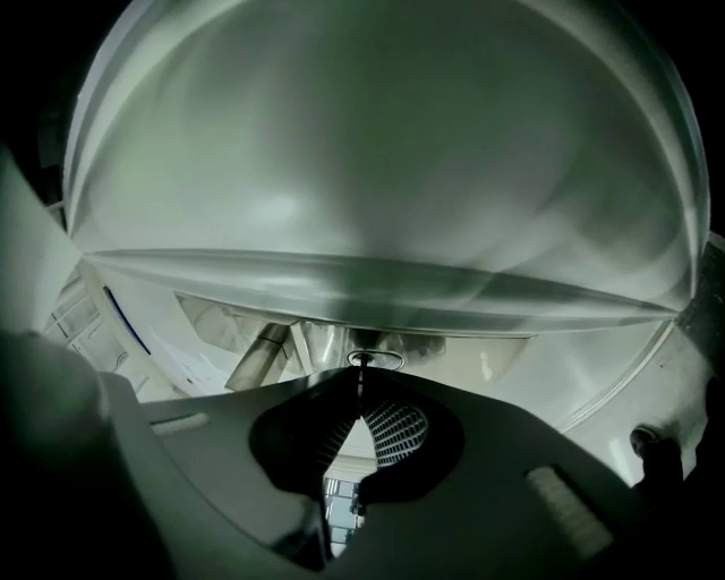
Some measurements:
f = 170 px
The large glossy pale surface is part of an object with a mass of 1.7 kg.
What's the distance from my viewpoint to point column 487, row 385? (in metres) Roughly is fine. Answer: 0.13 metres
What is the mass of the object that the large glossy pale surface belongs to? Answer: Its mass is 1.7 kg.
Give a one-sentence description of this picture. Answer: A dim, greenish wide-angle view shows a large, glossy, rounded pale surface above a dark gripper, with a person's foot on the floor off to the right.
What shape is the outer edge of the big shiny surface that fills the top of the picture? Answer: Its outer edge is curved, like a dome.
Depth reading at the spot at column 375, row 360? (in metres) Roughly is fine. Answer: 0.12 metres
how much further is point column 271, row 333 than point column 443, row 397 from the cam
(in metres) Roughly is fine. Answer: 0.05 metres
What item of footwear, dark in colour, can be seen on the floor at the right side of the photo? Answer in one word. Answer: Shoe
